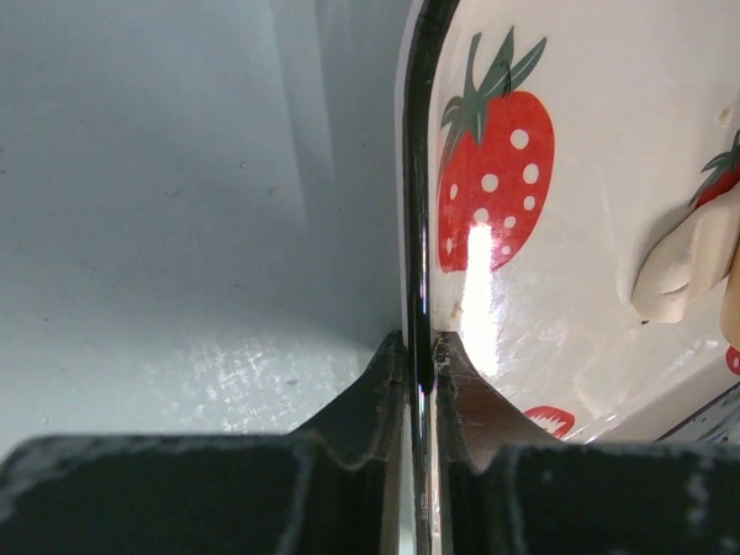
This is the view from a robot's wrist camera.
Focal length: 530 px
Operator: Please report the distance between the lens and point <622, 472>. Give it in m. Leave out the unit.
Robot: 0.031
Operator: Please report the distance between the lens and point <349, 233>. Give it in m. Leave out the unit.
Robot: 0.121
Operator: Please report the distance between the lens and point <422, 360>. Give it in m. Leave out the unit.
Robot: 0.122
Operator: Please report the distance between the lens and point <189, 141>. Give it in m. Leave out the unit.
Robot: 0.095
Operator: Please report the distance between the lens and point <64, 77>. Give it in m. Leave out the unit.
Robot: 0.082
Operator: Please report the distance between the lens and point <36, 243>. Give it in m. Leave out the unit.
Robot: 0.093
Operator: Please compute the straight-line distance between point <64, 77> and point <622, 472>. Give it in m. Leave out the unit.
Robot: 0.089
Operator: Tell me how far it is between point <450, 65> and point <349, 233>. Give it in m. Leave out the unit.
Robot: 0.042
